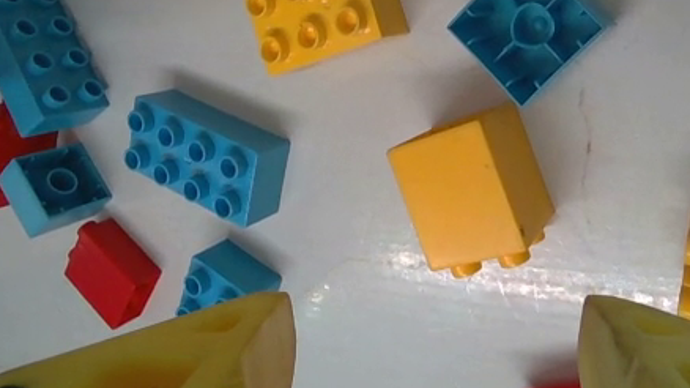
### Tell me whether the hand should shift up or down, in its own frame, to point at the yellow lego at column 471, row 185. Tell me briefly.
Shift down.

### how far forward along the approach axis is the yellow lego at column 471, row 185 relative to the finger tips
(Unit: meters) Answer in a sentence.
Counting only the direction the gripper points, the yellow lego at column 471, row 185 is ahead of the jaw tips by 0.074 meters.

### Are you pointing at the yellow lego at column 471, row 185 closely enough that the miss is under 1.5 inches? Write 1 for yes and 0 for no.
1

